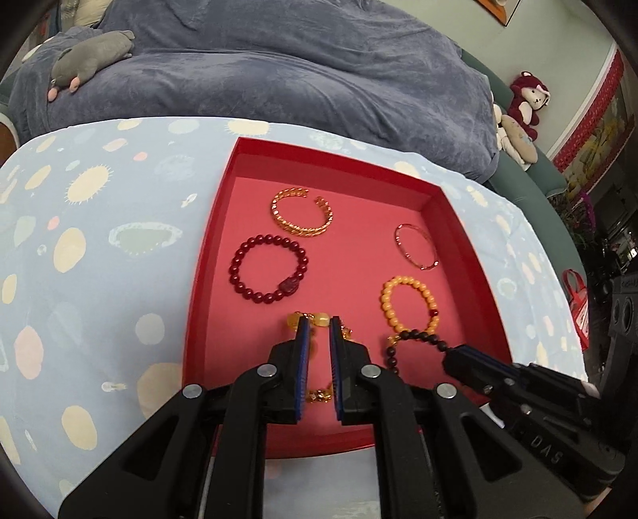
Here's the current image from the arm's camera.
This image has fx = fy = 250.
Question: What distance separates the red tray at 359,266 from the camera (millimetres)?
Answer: about 221 millimetres

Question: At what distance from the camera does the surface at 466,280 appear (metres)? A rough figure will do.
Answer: about 0.22 metres

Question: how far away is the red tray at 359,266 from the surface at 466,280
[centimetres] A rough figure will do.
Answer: about 12 centimetres

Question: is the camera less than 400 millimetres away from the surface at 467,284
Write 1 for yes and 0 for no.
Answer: 1

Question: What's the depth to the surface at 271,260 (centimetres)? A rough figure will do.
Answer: about 20 centimetres

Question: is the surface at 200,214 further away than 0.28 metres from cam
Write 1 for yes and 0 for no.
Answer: 0

